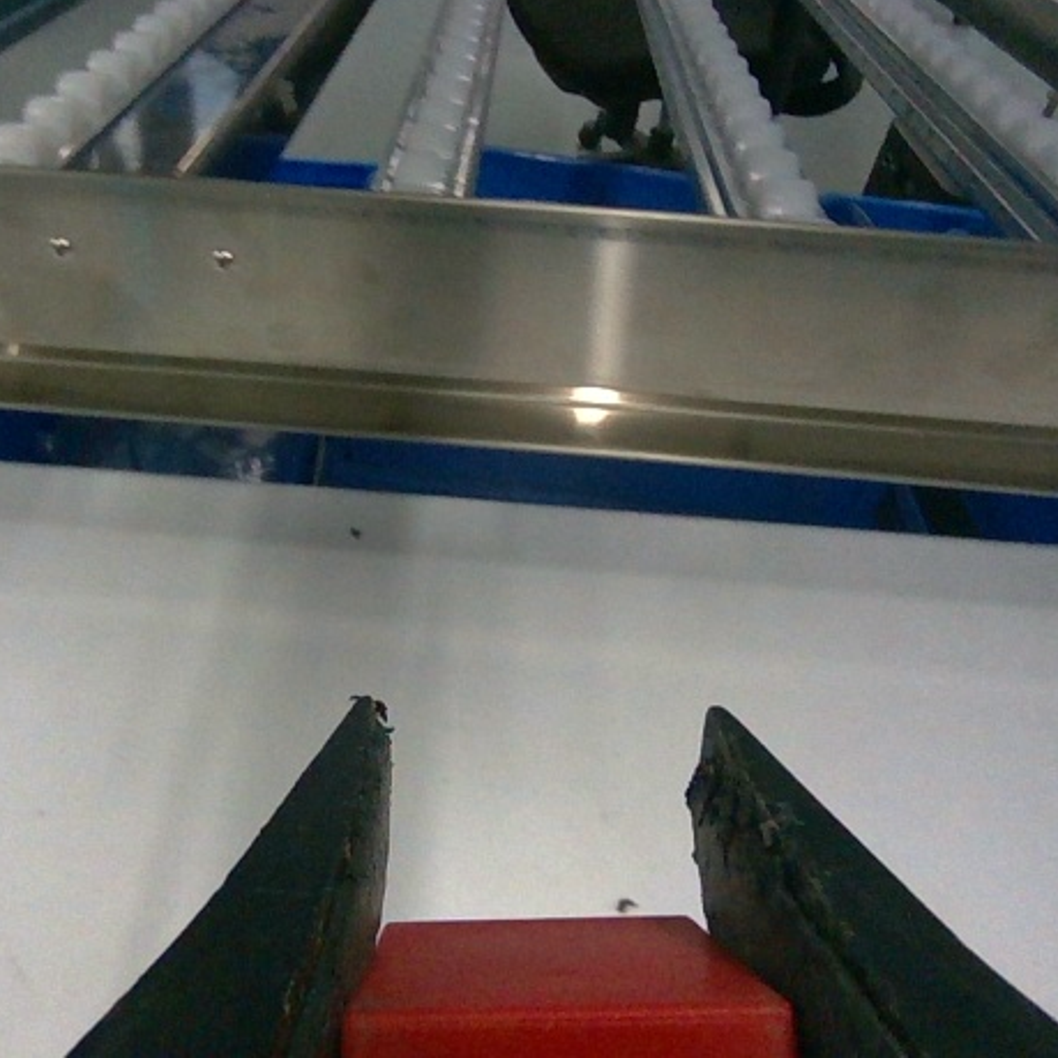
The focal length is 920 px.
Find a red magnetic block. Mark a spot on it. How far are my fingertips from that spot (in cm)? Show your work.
Where the fingertips would meet: pixel (533, 733), depth ≈ 10.1 cm
Red magnetic block: pixel (637, 987), depth ≈ 7.4 cm
Forward = object depth − fingertip depth = 7.4 − 10.1 = -2.7 cm
Right of the fingertips ≈ 0.6 cm
Down from the fingertips ≈ 1.4 cm
Total distance = √(forward² + right² + down²) = √((-2.7)² + 0.6² + 1.4²) = 3.1 cm
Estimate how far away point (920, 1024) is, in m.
0.061
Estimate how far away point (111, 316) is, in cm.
32.4
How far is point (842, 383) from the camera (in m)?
0.317
